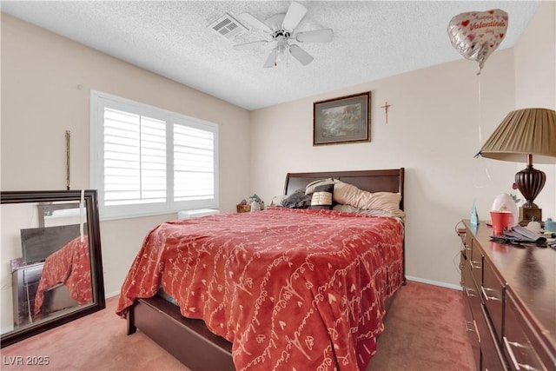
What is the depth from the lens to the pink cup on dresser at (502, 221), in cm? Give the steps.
Edge pixels: (500, 211), (500, 235)
Physical size across the view ≈ 12.8 cm
Apparent size = 235 − 211 = 24 px
Focal length ≈ 240 px
Depth = focal length × physical size / apparent size = 240 × 12.8 / 24 = 128.0 cm
